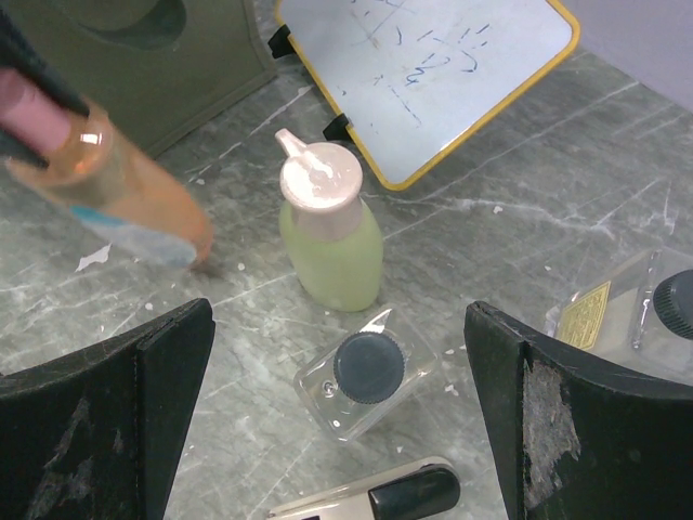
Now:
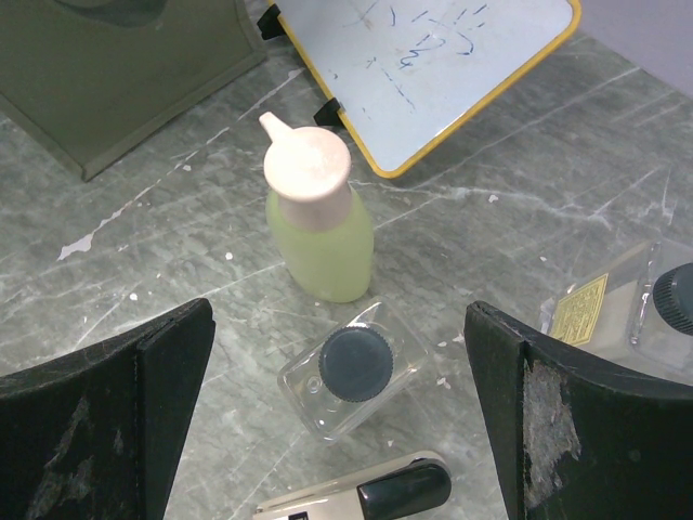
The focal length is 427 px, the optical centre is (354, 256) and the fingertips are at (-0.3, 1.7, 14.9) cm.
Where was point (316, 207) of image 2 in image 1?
[329, 218]
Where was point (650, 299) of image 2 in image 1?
[650, 305]
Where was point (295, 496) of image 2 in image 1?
[306, 501]
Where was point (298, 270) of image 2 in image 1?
[309, 279]
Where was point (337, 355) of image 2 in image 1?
[351, 359]
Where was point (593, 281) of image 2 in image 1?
[597, 288]
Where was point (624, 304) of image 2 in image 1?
[626, 311]
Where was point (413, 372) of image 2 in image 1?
[423, 375]
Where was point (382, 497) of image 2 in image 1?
[393, 502]
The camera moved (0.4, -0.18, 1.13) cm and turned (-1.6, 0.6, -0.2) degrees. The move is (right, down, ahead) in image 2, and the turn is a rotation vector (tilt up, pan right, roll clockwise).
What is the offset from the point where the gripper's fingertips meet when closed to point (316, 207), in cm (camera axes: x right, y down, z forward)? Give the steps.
In image 1: (329, 218)
Lens distortion: small
Without the rotation = (329, 218) rotated by (1.6, -0.6, 0.2) degrees = (325, 206)
Parallax in x = 325 - 316 = 9 px, too small to triangulate
Depth by eye ~ 23.6 cm
Right of the camera = (x - centre x) * depth / focal length = (316 - 354) * 23.6 / 427 = -2.1 cm
Down from the camera = (y - centre y) * depth / focal length = (207 - 256) * 23.6 / 427 = -2.7 cm
Offset = (right, down, depth) - fingertips = (-2.1, -2.7, 23.6) - (-0.3, 1.7, 14.9) = (-1.8, -4.4, 8.7) cm
Between the fingers? no
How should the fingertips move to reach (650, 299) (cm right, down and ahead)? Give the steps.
In image 1: (650, 305)
Lens distortion: small
Without the rotation = (650, 305) rotated by (1.6, -0.6, 0.2) degrees = (642, 294)
Parallax in x = 642 - 650 = -8 px, too small to triangulate
Depth by eye ~ 22.7 cm
Right of the camera ~ 15.9 cm
Down from the camera ~ 2.3 cm
Offset = (right, down, depth) - fingertips = (15.9, 2.3, 22.7) - (-0.3, 1.7, 14.9) = (16.2, 0.6, 7.8) cm
Between the fingers? no
